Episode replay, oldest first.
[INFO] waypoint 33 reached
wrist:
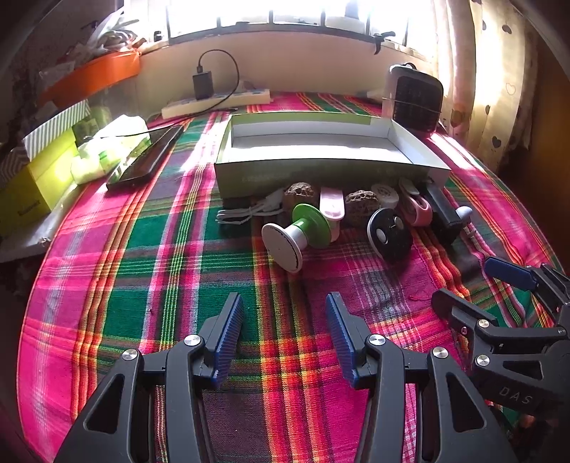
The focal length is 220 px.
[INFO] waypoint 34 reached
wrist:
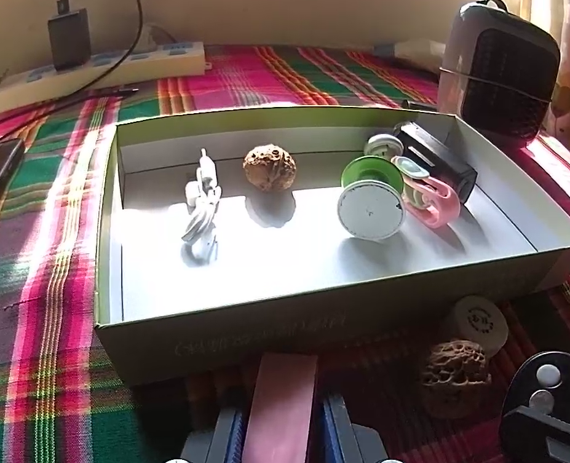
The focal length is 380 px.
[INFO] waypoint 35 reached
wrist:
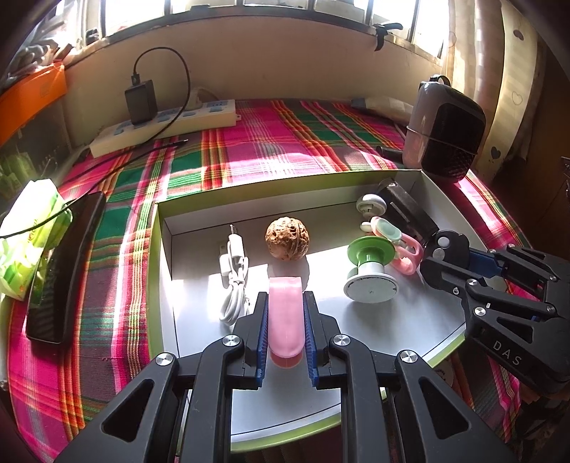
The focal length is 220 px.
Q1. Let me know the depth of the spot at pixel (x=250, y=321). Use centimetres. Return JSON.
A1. {"estimate_cm": 9.3}

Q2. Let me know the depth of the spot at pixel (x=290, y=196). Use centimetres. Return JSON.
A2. {"estimate_cm": 16.5}

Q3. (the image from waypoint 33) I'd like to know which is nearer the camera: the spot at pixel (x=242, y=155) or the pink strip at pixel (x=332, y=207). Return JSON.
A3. {"estimate": "pink strip at pixel (x=332, y=207)"}

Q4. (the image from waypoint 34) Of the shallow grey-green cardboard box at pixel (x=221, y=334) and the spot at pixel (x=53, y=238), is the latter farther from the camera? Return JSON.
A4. {"estimate": true}

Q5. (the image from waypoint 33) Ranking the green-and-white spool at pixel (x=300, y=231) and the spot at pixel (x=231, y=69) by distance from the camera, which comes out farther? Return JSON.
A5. {"estimate": "spot at pixel (x=231, y=69)"}

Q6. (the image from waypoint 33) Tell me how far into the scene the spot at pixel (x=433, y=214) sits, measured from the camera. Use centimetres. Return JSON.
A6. {"estimate_cm": 16.3}

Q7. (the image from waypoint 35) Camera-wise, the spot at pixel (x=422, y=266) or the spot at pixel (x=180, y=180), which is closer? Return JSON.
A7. {"estimate": "spot at pixel (x=422, y=266)"}

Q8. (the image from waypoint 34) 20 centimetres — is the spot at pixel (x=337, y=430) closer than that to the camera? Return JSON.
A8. {"estimate": true}

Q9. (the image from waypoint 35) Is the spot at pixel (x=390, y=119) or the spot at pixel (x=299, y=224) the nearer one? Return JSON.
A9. {"estimate": "spot at pixel (x=299, y=224)"}

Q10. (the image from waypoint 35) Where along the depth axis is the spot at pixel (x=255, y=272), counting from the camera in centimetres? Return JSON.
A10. {"estimate_cm": 14.3}

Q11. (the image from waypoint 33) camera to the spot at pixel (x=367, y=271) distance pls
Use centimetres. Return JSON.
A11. {"estimate_cm": 14.3}

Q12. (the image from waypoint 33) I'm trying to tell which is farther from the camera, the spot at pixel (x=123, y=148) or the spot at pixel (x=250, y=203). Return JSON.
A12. {"estimate": "spot at pixel (x=123, y=148)"}

